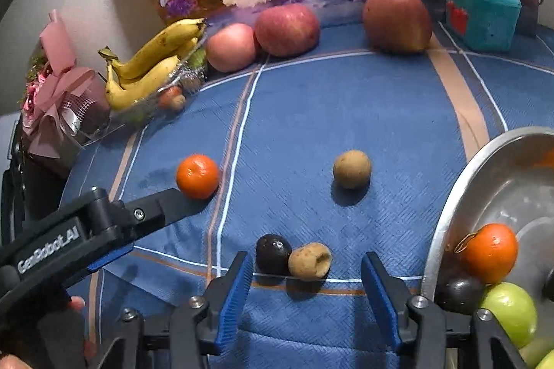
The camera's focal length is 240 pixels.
- If the arm must stay on the far side of the round brown fruit at (396, 19) from the small dented brown fruit at (311, 260), which side of the round brown fruit at (396, 19) should it be on, right or left?
- right
- If the round brown fruit at (396, 19) and the dark wrinkled fruit at (274, 250) swapped places, which way would the round brown fruit at (396, 19) have to move across the image, left or right?
- left
- Sorting the small dented brown fruit at (311, 260) and the round brown fruit at (396, 19) by pixel row counted from the top, largest first, which ends up first in the list: the round brown fruit at (396, 19) or the small dented brown fruit at (311, 260)?
- the small dented brown fruit
- If your eyes travel down the frame, which of the small dented brown fruit at (311, 260) or the round brown fruit at (396, 19) is the final one they meet?
- the small dented brown fruit
